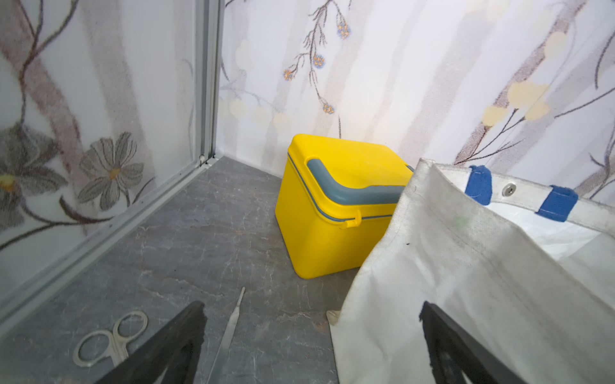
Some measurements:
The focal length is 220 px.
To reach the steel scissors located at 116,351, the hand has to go left.
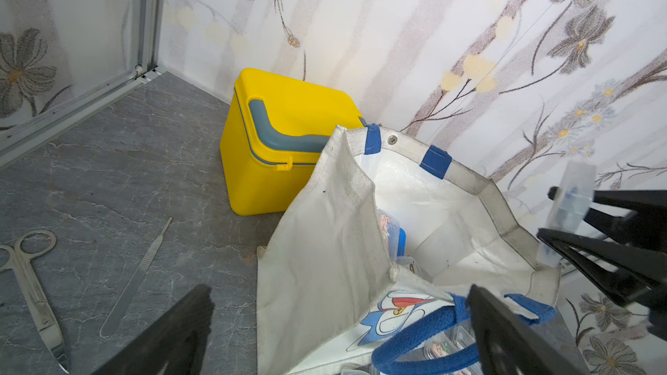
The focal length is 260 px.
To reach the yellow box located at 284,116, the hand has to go left.
